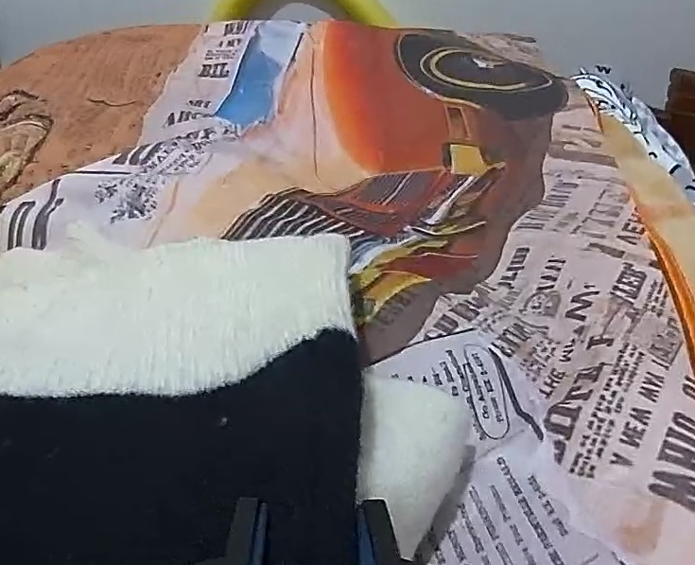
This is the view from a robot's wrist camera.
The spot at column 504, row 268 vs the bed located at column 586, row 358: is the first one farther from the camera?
Yes.
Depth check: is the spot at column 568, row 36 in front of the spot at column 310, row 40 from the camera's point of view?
No.
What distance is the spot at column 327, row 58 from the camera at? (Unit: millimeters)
Somewhere near 497 mm.
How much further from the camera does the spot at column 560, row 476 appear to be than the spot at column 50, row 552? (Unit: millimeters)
The gap is 32 mm.
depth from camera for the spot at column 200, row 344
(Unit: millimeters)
174 mm or so.
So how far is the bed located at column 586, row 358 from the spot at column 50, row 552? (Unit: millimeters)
Somewhere around 168 mm.
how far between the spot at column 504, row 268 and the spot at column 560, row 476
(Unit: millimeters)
Estimated: 126 mm.
